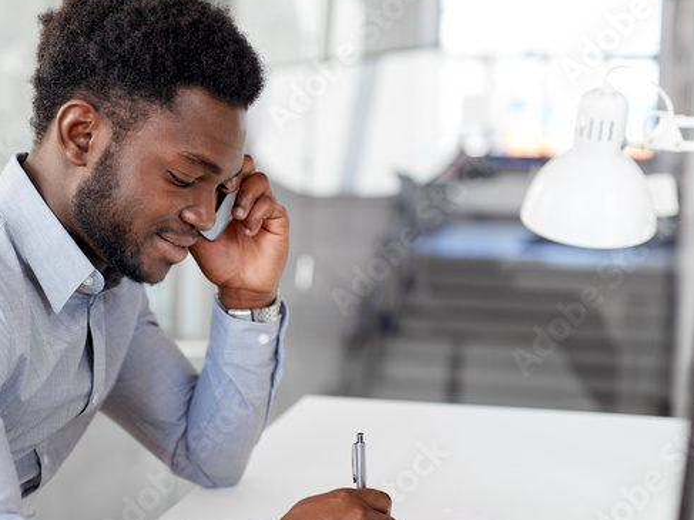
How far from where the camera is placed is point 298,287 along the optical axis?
4057 millimetres

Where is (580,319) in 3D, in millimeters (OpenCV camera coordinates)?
(791, 204, 3884)

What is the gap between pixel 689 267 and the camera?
3778 millimetres

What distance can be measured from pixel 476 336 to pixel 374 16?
1168 mm

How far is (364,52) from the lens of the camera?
391cm

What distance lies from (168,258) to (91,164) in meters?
0.14

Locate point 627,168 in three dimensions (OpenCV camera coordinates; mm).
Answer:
(325, -106, 1335)

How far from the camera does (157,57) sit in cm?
125

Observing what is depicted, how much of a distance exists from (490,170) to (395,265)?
47cm

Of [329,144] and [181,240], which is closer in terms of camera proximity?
[181,240]

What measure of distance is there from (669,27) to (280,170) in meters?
1.38

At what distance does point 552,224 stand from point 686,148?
0.20 metres

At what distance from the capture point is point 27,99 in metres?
3.92

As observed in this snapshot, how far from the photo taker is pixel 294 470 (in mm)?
1576

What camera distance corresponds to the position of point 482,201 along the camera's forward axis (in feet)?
12.6

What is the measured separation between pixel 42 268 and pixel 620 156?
2.23 feet

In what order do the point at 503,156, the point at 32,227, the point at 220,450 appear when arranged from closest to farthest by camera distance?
the point at 32,227 < the point at 220,450 < the point at 503,156

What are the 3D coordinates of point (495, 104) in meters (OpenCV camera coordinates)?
(0.49, -0.52, 3.81)

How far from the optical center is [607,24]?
12.3 feet

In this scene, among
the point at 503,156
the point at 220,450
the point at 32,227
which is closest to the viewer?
the point at 32,227

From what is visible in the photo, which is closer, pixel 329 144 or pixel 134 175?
pixel 134 175

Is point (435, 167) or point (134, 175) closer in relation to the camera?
point (134, 175)

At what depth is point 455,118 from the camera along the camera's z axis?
3.84m
